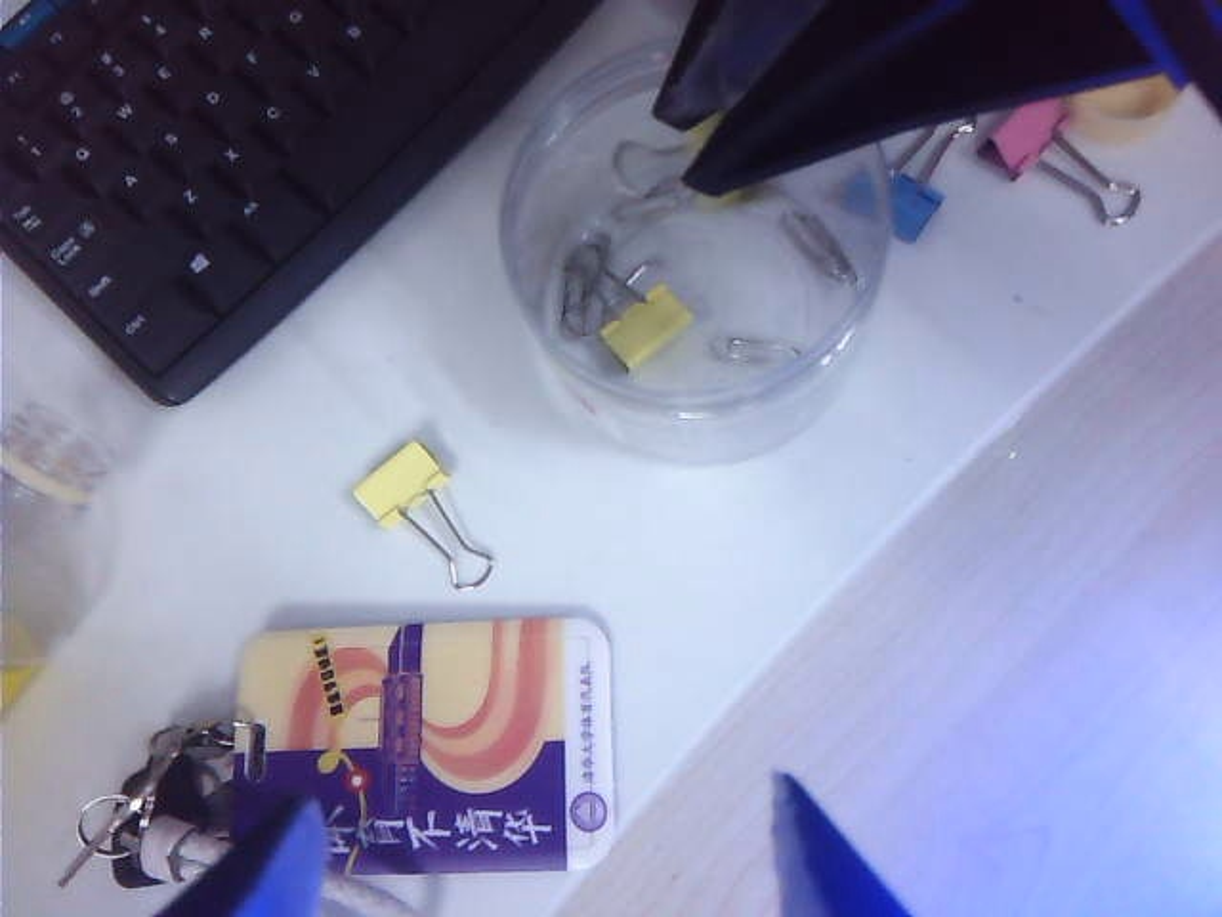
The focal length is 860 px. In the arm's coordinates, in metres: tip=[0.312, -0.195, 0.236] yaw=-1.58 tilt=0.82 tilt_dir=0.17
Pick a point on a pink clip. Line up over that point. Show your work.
Pink clip: at (1024, 134)
Going straight down, the gripper lands at: (696, 760)
Error right in the picture: about 0.102 m
Error up in the picture: about 0.186 m
Picture right, in the arm's axes = (cos(yaw), sin(yaw)) = (cos(-1.58), sin(-1.58)) = (-0.009, -1.000)
Picture up, in the arm's axes = (-sin(yaw), cos(yaw)) = (1.000, -0.009)
Move = error right * picture right + error up * picture up = 0.102 * (-0.009, -1.000) + 0.186 * (1.000, -0.009) = (0.185, -0.104) m
Goal = tip + move = (0.312, -0.195) + (0.185, -0.104) = (0.497, -0.299) m
Distance to move = sqrt(0.185^2 + (-0.104)^2) = 0.212 m
Lined up to begin with (within 0.02 m)? 0.212 >= 0.02, so no
